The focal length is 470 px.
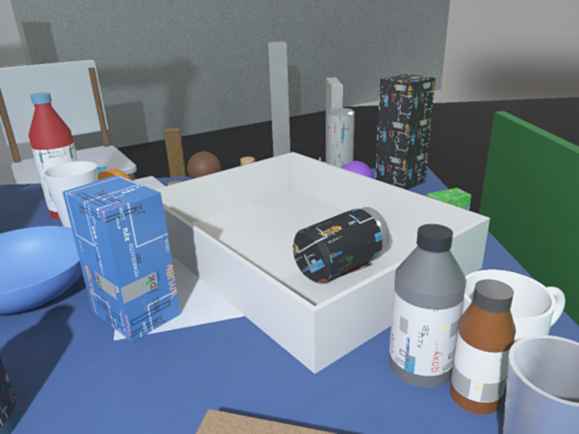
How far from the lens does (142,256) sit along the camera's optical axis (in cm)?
49.5

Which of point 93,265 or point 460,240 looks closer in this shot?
point 93,265

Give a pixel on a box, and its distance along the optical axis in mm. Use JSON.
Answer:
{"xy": [124, 254], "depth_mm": 478}

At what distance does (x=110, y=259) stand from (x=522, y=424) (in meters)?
0.387

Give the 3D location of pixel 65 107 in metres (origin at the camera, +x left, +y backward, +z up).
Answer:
(0.992, -2.071, 0.487)

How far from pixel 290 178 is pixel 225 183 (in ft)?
0.477

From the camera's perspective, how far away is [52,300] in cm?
59.5

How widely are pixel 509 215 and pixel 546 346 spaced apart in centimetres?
65.3

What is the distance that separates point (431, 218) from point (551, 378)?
33.6 cm

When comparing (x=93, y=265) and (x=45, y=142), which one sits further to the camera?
(x=45, y=142)

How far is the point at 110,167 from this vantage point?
1925 mm

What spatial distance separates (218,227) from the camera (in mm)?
765

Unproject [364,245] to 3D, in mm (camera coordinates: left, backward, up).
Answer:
(-95, -596, -36)

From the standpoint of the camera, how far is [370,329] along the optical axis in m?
0.502

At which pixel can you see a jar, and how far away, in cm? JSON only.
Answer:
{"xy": [340, 243], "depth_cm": 57.5}

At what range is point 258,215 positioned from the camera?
80.1cm

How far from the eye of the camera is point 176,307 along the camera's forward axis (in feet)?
1.805

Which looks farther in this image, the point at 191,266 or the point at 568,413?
the point at 191,266

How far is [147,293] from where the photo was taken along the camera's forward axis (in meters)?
0.512

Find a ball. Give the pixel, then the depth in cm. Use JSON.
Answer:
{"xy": [203, 165], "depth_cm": 91.5}

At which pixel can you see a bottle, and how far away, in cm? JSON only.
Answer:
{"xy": [427, 310], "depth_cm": 40.7}
